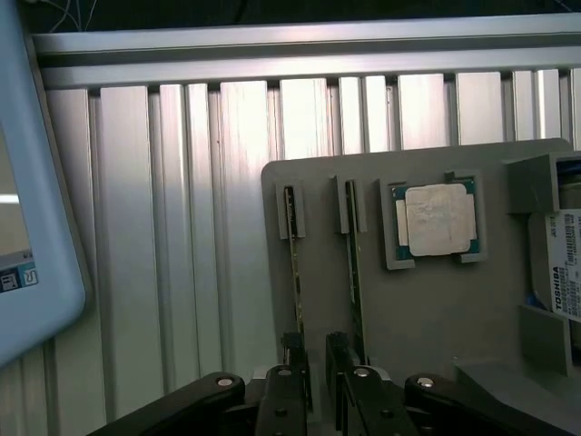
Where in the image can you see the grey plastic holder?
(427,318)

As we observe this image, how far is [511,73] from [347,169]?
135 mm

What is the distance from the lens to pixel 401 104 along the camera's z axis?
0.240 metres

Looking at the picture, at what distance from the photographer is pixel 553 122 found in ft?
0.794

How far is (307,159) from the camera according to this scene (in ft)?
0.765

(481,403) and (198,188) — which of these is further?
(198,188)

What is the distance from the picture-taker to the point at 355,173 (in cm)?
23.2

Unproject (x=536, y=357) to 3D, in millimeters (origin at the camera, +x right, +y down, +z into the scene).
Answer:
(155, 84, 221)

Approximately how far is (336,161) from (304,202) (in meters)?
0.034

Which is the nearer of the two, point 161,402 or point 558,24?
point 161,402

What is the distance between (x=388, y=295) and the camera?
232 millimetres

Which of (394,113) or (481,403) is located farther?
(394,113)

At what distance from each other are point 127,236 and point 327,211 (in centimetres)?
13.3

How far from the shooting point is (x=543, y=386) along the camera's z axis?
235 mm

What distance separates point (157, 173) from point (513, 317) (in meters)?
0.255

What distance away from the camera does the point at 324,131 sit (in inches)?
9.43

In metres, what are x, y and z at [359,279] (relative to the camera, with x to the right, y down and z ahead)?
(0.041, 0.033, 0.210)

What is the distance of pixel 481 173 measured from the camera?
0.728 ft
